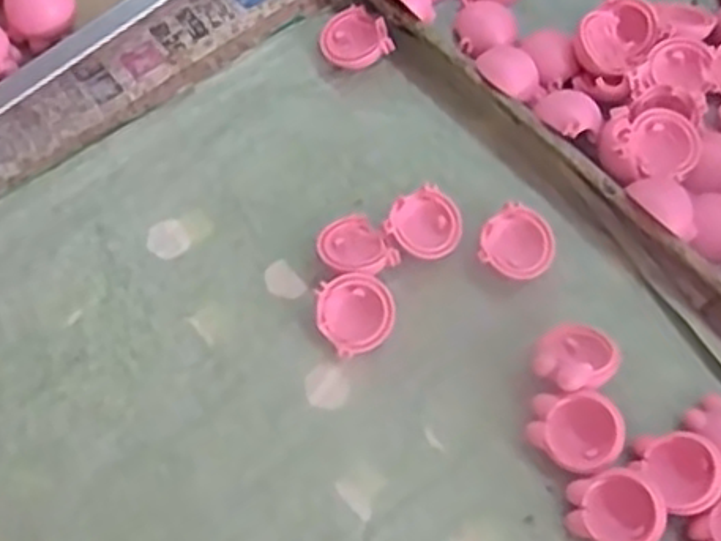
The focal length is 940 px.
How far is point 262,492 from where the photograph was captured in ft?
1.124

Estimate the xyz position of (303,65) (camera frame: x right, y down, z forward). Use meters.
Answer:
(-0.025, -0.091, 0.415)

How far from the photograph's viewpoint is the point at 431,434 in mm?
354

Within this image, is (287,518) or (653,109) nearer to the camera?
(287,518)

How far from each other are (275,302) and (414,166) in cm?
8.5

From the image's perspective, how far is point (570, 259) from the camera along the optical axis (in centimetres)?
38.6

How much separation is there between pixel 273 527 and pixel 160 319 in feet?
0.300

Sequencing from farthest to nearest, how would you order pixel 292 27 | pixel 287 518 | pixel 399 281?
pixel 292 27 → pixel 399 281 → pixel 287 518

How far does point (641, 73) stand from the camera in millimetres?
389

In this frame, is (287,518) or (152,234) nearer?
(287,518)

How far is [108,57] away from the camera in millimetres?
411

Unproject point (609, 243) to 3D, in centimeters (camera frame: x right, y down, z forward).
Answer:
(10.3, -1.1, 38.8)

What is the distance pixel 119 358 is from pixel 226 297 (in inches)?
1.87

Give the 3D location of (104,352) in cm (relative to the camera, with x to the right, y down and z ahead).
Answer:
(-9.8, 3.2, 35.9)

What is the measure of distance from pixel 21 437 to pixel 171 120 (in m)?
0.145

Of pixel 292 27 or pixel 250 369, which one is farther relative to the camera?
pixel 292 27

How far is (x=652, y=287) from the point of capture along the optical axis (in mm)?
379

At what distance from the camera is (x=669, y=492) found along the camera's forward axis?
1.105 feet

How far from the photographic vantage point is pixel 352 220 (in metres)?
0.378

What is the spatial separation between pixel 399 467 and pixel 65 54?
0.217m

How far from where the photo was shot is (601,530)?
1.096 ft

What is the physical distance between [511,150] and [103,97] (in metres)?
0.179

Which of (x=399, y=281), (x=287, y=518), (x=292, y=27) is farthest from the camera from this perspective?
(x=292, y=27)
